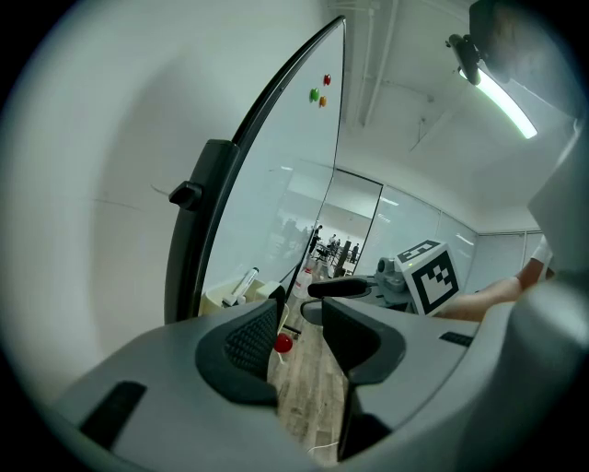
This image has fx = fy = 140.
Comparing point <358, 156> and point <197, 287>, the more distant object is point <358, 156>.
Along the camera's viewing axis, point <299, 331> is 48.6 inches out.
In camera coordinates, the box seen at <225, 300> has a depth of 4.9 inches.
